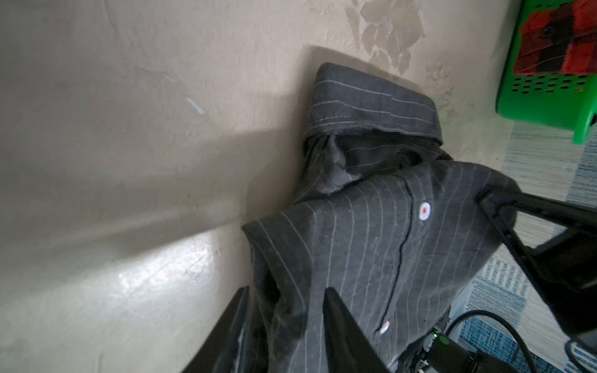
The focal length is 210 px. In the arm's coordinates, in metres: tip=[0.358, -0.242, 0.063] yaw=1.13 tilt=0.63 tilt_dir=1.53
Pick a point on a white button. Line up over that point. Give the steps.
White button: pixel (424, 211)
Going straight down, the gripper lands at: (285, 300)
Offset right in the picture ≈ 0.118 m
Offset up in the picture ≈ 0.016 m
Picture right, in the arm's axes = (cos(yaw), sin(yaw)) = (cos(1.13), sin(1.13)) = (0.427, 0.904)
Picture up, in the arm's axes = (-sin(yaw), cos(yaw)) = (-0.904, 0.427)
Move = offset right × picture right + offset up × picture up = 0.118 × (0.427, 0.904) + 0.016 × (-0.904, 0.427) = (0.036, 0.114) m
Target = tip + move = (0.358, -0.242) + (0.036, 0.114) = (0.394, -0.128) m
Length of the move = √(0.036² + 0.114²) = 0.120 m
Already lined up (within 0.02 m)? 0.120 ≥ 0.02, so no
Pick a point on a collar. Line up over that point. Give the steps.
Collar: pixel (371, 106)
Going straight down, the gripper lands at: (285, 300)
Offset right in the picture ≈ 0.084 m
Offset up in the picture ≈ 0.084 m
Picture right, in the arm's axes = (cos(yaw), sin(yaw)) = (cos(1.13), sin(1.13)) = (0.427, 0.904)
Picture up, in the arm's axes = (-sin(yaw), cos(yaw)) = (-0.904, 0.427)
Move = offset right × picture right + offset up × picture up = 0.084 × (0.427, 0.904) + 0.084 × (-0.904, 0.427) = (-0.040, 0.112) m
Target = tip + move = (0.358, -0.242) + (-0.040, 0.112) = (0.318, -0.130) m
Length of the move = √((-0.040)² + 0.112²) = 0.119 m
Already lined up (within 0.02 m)? 0.119 ≥ 0.02, so no
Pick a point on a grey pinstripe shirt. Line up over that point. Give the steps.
Grey pinstripe shirt: pixel (371, 242)
Going straight down, the gripper lands at: (285, 300)
Offset right in the picture ≈ 0.055 m
Offset up in the picture ≈ 0.012 m
Picture right, in the arm's axes = (cos(yaw), sin(yaw)) = (cos(1.13), sin(1.13)) = (0.427, 0.904)
Picture up, in the arm's axes = (-sin(yaw), cos(yaw)) = (-0.904, 0.427)
Move = offset right × picture right + offset up × picture up = 0.055 × (0.427, 0.904) + 0.012 × (-0.904, 0.427) = (0.013, 0.055) m
Target = tip + move = (0.358, -0.242) + (0.013, 0.055) = (0.371, -0.187) m
Length of the move = √(0.013² + 0.055²) = 0.057 m
Already lined up (within 0.02 m)? 0.057 ≥ 0.02, so no
